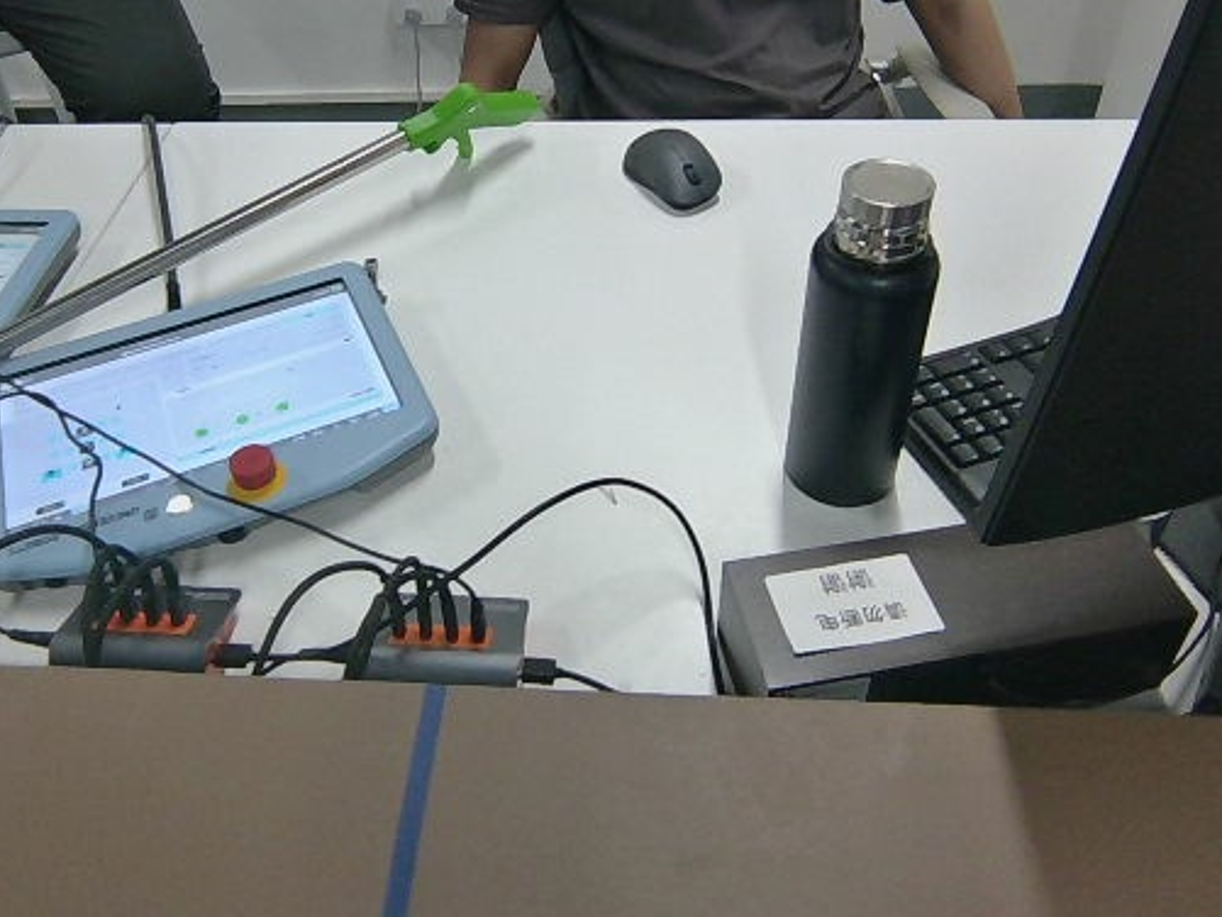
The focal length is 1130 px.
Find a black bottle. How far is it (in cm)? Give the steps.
Location: (874, 259)
Opposite edges: (803, 324), (922, 340)
Size in the image = sqrt((922 - 803)^2 + (340 - 324)^2) = 120 px
True size ≈ 6.8 cm
Distance = focal length * true size / size in the image = 1130 * 6.8 / 120 = 64.0 cm
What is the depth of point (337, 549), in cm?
71.3
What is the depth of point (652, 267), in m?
0.902
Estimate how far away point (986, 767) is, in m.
0.475
